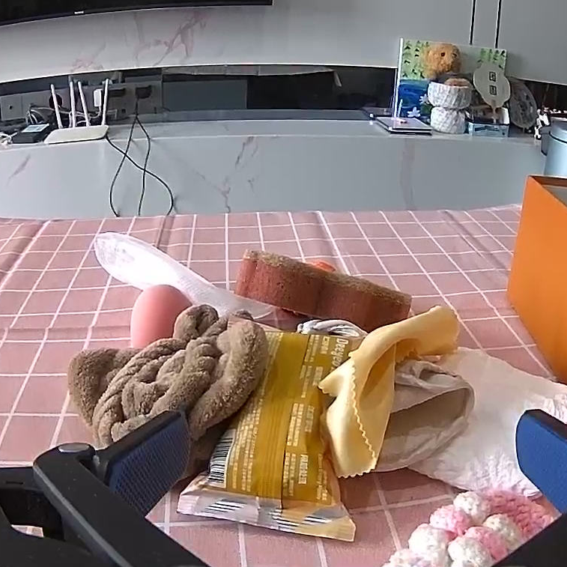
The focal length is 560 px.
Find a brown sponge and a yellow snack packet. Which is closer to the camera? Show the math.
Brown sponge: pixel (320, 290), depth ~ 37.3 cm
Yellow snack packet: pixel (275, 444), depth ~ 27.0 cm
Compare the depths: 27.0 < 37.3
Closer: yellow snack packet
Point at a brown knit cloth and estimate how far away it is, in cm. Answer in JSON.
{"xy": [170, 377], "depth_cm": 29.1}
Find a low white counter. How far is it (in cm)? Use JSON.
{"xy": [200, 159], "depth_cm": 156.9}
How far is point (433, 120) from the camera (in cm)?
179.1
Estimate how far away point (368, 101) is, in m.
1.85
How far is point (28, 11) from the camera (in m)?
1.38
